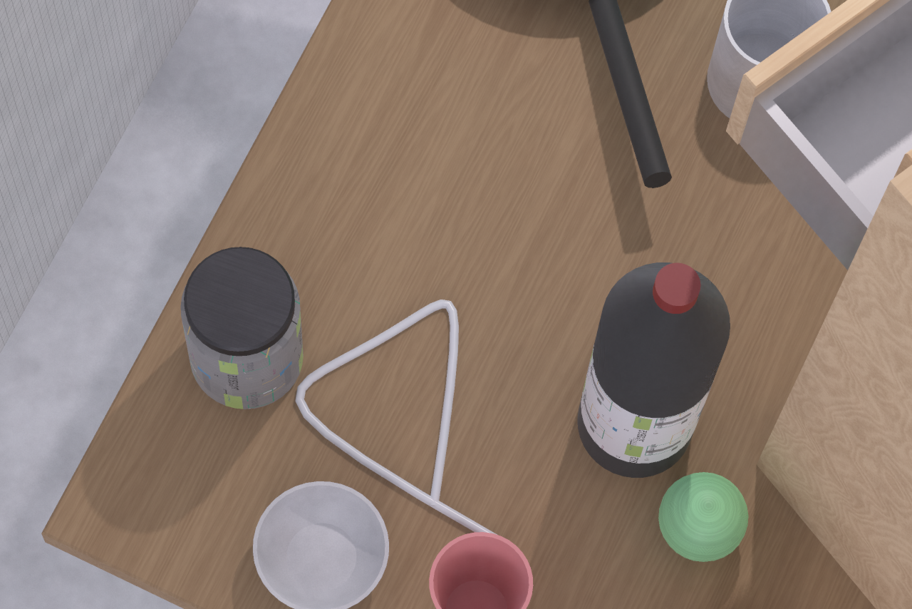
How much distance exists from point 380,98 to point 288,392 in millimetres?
251

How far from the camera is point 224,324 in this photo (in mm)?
2022

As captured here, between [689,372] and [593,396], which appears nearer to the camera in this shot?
[689,372]

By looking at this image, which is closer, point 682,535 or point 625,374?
point 625,374

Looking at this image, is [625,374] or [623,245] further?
[623,245]

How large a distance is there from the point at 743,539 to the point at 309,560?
1.064 feet

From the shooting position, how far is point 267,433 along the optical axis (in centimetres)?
213.8

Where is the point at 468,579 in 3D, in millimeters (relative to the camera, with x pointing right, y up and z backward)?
(9, -203, -2097)

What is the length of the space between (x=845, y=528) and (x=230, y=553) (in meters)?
0.453

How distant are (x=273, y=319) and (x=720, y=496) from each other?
35.0 centimetres

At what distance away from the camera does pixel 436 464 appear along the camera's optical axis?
6.983 feet

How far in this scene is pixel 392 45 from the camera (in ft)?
7.370

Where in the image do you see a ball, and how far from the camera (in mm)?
(703, 517), 2060 mm

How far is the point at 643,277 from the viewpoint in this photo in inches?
75.19

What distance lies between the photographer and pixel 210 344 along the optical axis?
79.48 inches

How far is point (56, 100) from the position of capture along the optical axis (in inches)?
108.08

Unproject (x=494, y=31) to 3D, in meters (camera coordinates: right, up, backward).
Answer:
(0.030, 0.217, -2.253)

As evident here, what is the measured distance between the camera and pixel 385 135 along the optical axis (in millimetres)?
2221
